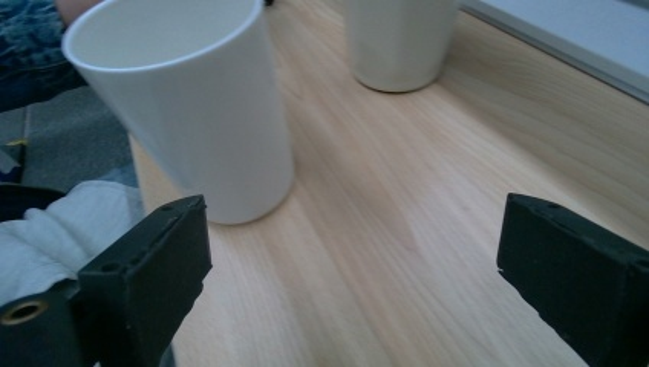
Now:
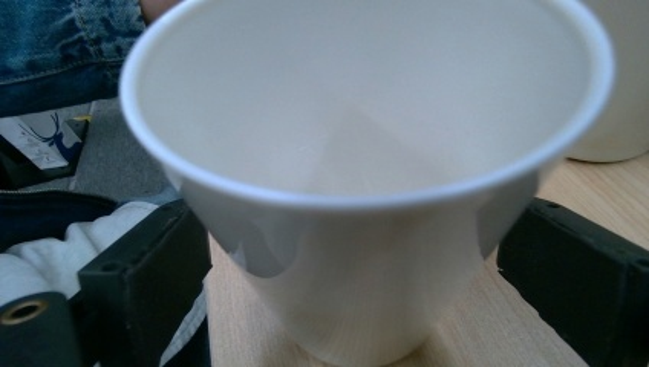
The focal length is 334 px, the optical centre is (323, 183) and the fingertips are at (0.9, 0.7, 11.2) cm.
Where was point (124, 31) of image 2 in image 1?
[50, 42]
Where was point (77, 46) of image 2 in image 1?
[9, 58]
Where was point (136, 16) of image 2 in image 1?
[59, 29]
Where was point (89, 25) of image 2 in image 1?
[18, 40]
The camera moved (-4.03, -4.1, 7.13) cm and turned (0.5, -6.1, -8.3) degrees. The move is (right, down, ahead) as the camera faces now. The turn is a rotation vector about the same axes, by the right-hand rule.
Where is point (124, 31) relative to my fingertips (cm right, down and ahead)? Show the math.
Same point in image 1: (50, 42)
Lens distortion: small
With the camera's turn undone = (50, 42) rotated by (-0.5, 6.1, 8.3) degrees = (126, 23)
Disparity in y = 23 - 31 = -8 px, too small to triangulate
Estimated depth ~ 24.7 cm
Right of the camera ~ -14.9 cm
Down from the camera ~ -11.4 cm
From the fingertips = (right, down, depth) - fingertips = (-14.9, -11.4, 24.7) - (0.9, 0.7, 11.2) = (-15.8, -12.1, 13.5) cm
Between the fingers? no
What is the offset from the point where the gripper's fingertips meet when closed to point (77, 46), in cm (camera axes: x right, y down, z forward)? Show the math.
Same point in image 1: (9, 58)
Lens distortion: small, but the shift is too small to rely on once the turn is undone
Estimated depth ~ 24.1 cm
Right of the camera ~ -18.0 cm
Down from the camera ~ -10.0 cm
From the fingertips = (right, down, depth) - fingertips = (-18.0, -10.0, 24.1) - (0.9, 0.7, 11.2) = (-18.9, -10.7, 12.9) cm
Between the fingers? no
